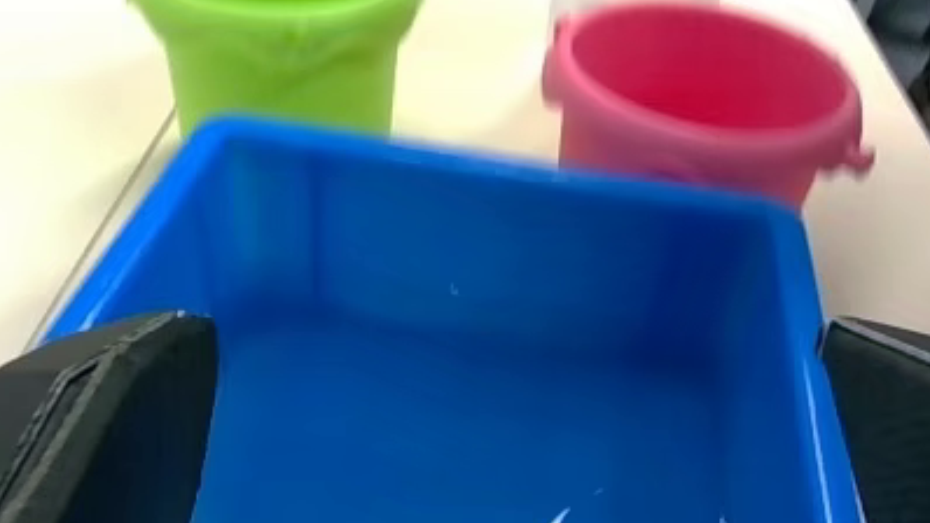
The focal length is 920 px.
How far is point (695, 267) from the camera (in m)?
0.278
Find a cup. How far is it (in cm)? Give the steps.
Position in the image: (279, 12)
Edges: (148, 22), (410, 22)
Size in pixels = 410 - 148 = 262 px
Real size ≈ 9.4 cm
Depth = focal length × real size / size in pixels = 920 × 9.4 / 262 = 33.0 cm
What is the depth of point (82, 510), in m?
0.063
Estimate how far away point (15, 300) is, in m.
0.328
